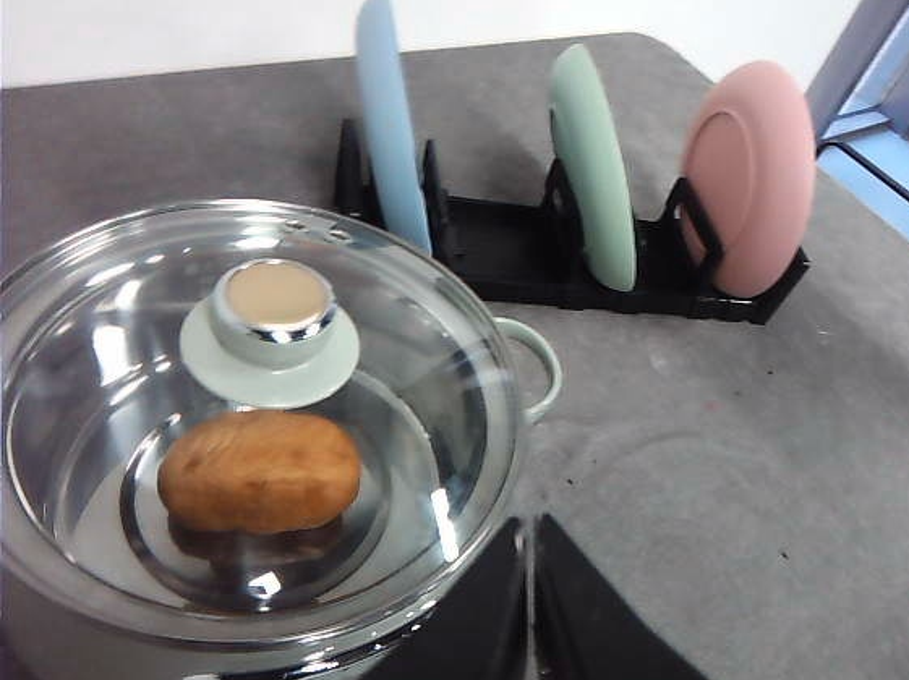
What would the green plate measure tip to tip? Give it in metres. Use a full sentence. The span of the green plate along its longest direction is 0.195 metres.
